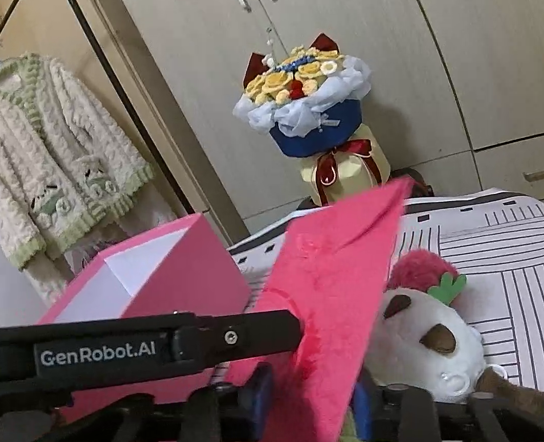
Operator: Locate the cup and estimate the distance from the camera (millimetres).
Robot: The camera can't see the cup from here.
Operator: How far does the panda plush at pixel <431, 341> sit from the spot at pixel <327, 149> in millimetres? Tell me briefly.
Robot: approx 628 millimetres
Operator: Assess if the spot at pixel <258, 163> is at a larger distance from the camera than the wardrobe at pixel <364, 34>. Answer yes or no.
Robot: yes
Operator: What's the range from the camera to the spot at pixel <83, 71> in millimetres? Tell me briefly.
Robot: 1195 millimetres or so.
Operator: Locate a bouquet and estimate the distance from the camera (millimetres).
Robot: <313, 106>, 688 millimetres
